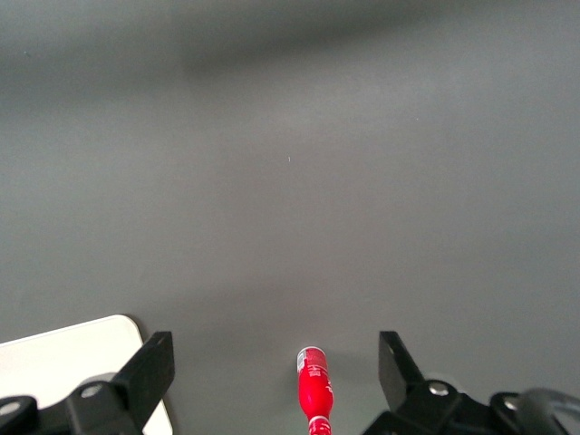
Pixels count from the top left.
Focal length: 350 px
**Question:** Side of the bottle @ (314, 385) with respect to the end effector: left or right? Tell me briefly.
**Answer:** Right, no doubt.

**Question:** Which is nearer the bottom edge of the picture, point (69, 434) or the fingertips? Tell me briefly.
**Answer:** Point (69, 434) is nearer the bottom of the picture than the fingertips.

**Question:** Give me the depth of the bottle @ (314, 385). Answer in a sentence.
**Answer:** The depth is 526 mm.

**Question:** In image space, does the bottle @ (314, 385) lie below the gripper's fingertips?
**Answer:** Yes.

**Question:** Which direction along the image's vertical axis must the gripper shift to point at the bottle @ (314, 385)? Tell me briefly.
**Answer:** Down, in its own frame.

